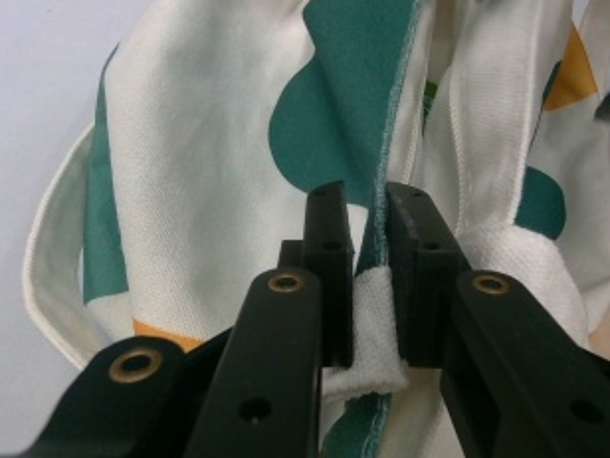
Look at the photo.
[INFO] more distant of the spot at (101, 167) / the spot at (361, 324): the spot at (101, 167)
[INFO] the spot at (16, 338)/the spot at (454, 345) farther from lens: the spot at (16, 338)
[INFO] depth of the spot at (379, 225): 11.2 cm
